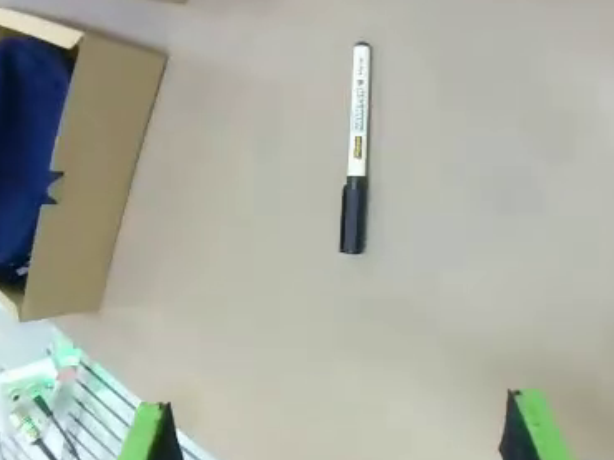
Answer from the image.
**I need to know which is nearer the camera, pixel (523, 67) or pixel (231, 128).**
Pixel (523, 67)

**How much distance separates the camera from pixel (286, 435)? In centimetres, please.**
Roughly 41.9 cm

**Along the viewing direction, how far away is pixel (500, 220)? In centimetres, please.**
Roughly 33.9 cm

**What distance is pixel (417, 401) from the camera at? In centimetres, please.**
Roughly 36.6 cm

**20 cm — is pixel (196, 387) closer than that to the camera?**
No

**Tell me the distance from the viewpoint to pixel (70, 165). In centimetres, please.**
Roughly 44.0 cm

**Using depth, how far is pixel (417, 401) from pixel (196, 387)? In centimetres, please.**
Roughly 18.7 cm

